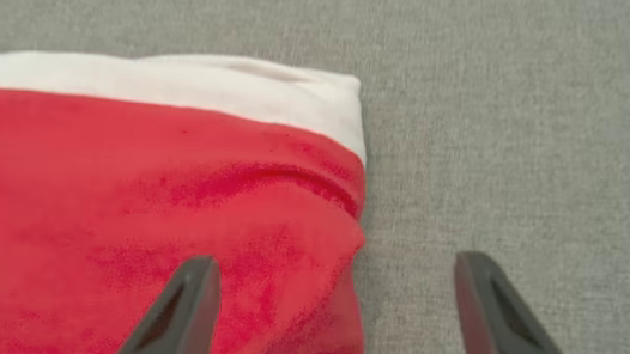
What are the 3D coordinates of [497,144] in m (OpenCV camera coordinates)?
(0.064, -0.011, 0.208)

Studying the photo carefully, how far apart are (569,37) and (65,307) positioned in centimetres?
20.1

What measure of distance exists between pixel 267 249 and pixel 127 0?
17.3 cm

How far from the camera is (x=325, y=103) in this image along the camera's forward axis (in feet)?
0.615

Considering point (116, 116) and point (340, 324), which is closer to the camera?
point (340, 324)

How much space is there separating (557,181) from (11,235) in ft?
0.555

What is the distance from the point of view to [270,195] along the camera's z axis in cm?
16.2

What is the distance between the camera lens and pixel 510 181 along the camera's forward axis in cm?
20.0

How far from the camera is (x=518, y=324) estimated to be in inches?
3.45

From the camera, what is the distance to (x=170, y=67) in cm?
19.1

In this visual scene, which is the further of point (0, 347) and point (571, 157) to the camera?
point (571, 157)

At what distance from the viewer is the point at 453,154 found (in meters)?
0.208

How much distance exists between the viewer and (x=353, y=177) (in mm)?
176

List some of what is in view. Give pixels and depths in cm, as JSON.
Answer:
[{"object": "red cloth", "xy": [26, 273], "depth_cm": 15.5}]

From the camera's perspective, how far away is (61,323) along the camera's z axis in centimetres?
14.9

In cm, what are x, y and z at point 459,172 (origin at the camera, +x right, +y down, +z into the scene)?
(4.9, -0.1, 20.4)

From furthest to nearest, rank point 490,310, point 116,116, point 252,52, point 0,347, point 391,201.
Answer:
point 252,52 → point 391,201 → point 116,116 → point 0,347 → point 490,310

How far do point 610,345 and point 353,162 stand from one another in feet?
0.302
